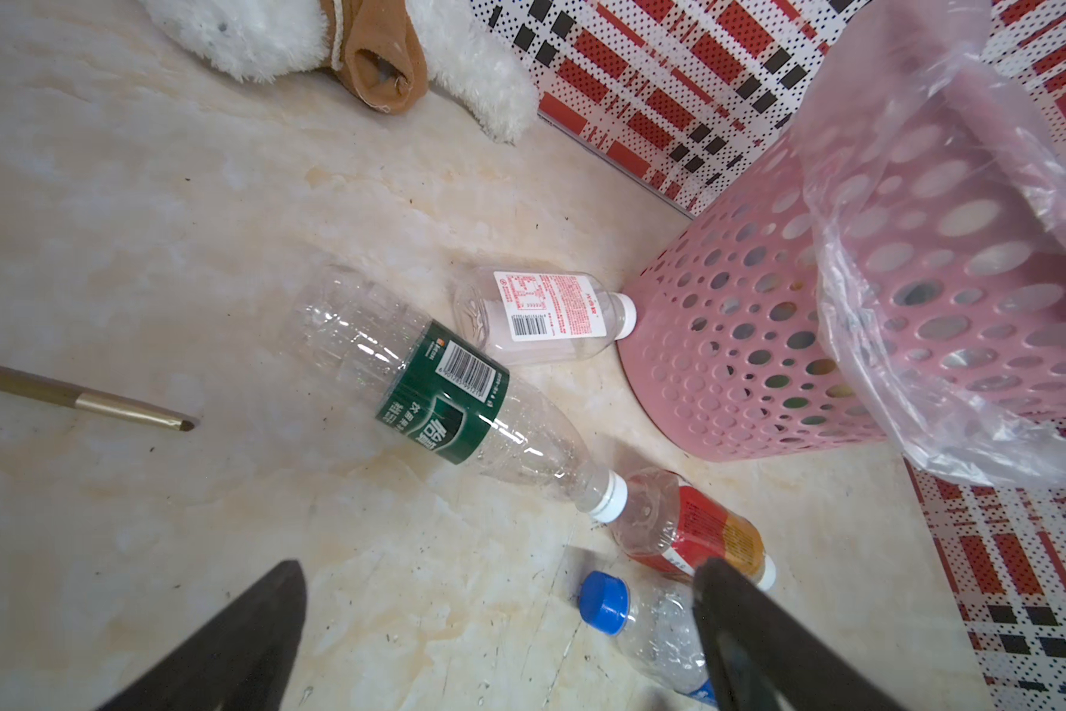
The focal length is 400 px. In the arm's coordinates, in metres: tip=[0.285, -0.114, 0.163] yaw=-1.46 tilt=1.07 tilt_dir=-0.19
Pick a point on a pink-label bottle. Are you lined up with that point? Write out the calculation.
Pink-label bottle: at (547, 317)
Going straight down, the gripper lands at: (359, 594)
Offset right in the image ≈ 0.093 m
Offset up in the image ≈ 0.163 m
Image right, in the arm's axes = (cos(yaw), sin(yaw)) = (cos(-1.46), sin(-1.46)) = (0.111, -0.994)
Image up, in the arm's axes = (-sin(yaw), cos(yaw)) = (0.994, 0.111)
Move = offset right * image right + offset up * image up = 0.093 * (0.111, -0.994) + 0.163 * (0.994, 0.111) = (0.172, -0.074) m
New position = tip + move = (0.285, -0.114) + (0.172, -0.074) = (0.457, -0.188) m
Length of the move = sqrt(0.172^2 + (-0.074)^2) = 0.187 m
Lined up (within 0.02 m)? 0.187 >= 0.02, so no
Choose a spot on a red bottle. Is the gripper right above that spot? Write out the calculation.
Red bottle: at (695, 522)
Going straight down, the gripper lands at: (359, 594)
Offset right in the image ≈ 0.199 m
Offset up in the image ≈ 0.040 m
Image right, in the arm's axes = (cos(yaw), sin(yaw)) = (cos(-1.46), sin(-1.46)) = (0.111, -0.994)
Image up, in the arm's axes = (-sin(yaw), cos(yaw)) = (0.994, 0.111)
Move = offset right * image right + offset up * image up = 0.199 * (0.111, -0.994) + 0.040 * (0.994, 0.111) = (0.062, -0.193) m
New position = tip + move = (0.285, -0.114) + (0.062, -0.193) = (0.347, -0.307) m
Length of the move = sqrt(0.062^2 + (-0.193)^2) = 0.203 m
Lined up (within 0.02 m)? 0.203 >= 0.02, so no
